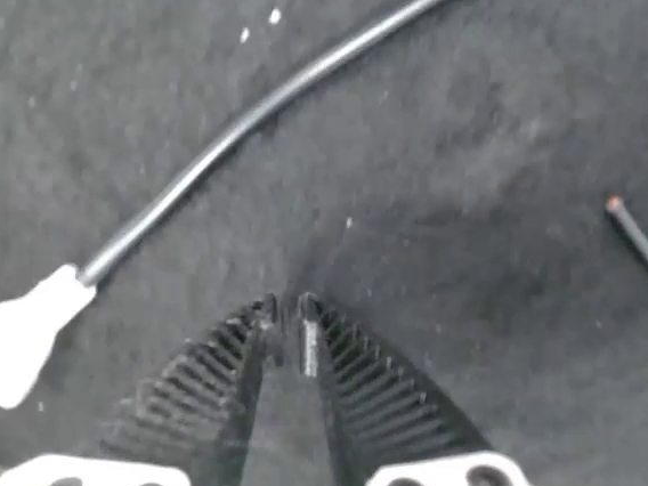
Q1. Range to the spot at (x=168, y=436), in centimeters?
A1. 8.3

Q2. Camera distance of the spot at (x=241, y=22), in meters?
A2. 0.098

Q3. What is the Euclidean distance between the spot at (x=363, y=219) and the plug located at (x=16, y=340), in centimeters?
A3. 9.1

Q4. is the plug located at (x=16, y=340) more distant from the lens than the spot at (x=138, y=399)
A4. yes

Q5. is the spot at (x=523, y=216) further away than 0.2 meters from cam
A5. no

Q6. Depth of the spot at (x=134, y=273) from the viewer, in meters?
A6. 0.124

